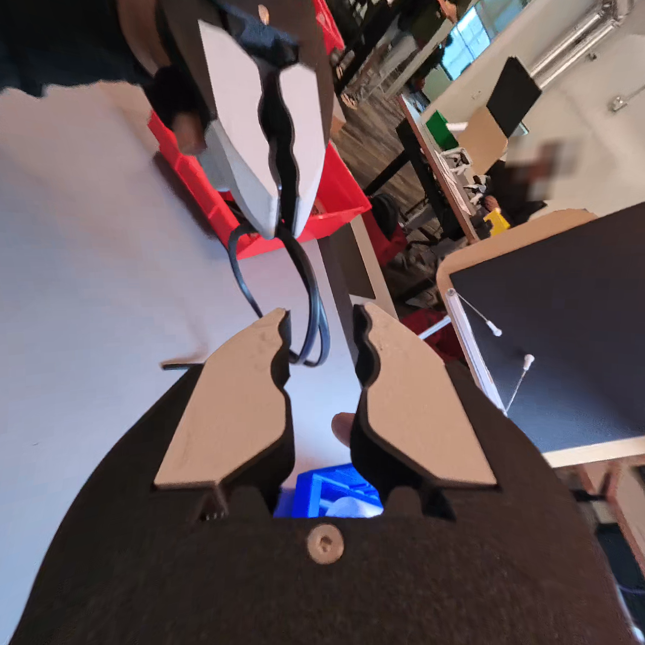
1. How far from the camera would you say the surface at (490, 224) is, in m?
1.653 m, roughly.
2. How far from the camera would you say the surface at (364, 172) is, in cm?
306.7 cm.
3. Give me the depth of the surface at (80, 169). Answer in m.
Depth: 0.338 m.
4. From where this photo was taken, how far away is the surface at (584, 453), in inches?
Maybe 14.5 in.
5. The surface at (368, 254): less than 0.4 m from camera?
No.
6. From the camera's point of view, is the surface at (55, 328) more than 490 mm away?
No.
